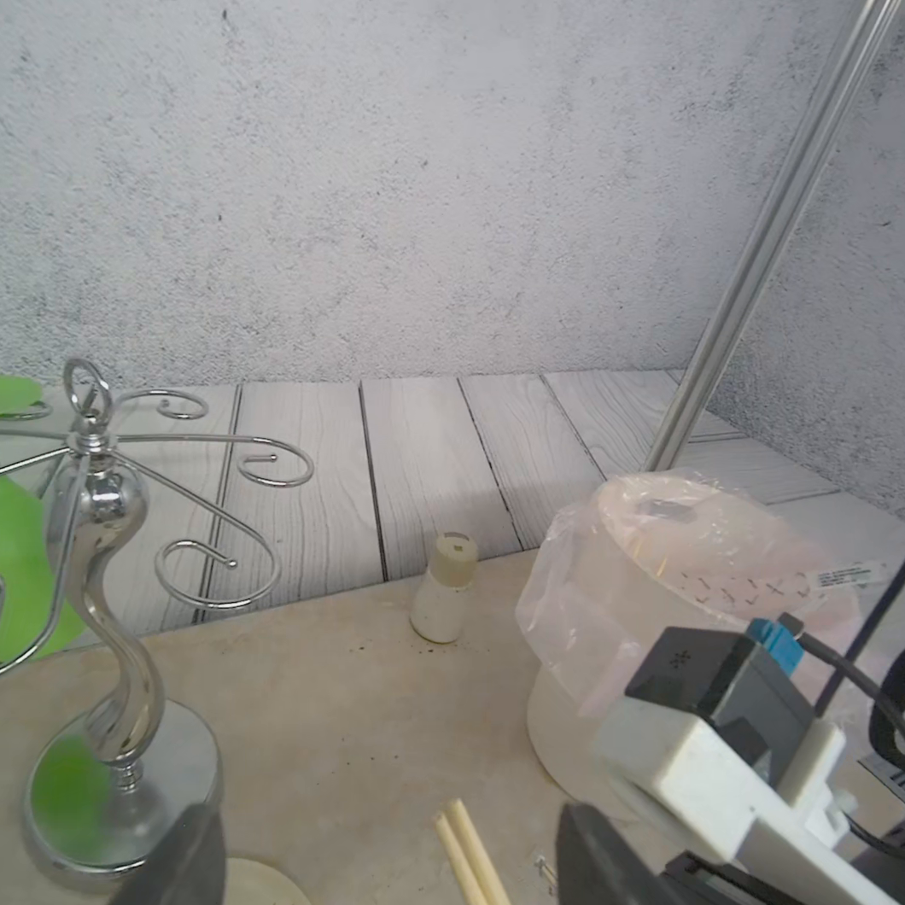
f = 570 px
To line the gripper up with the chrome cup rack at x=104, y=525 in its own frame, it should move 5.7in to the left and 2.5in down.
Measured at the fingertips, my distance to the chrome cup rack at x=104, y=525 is 10.2in.
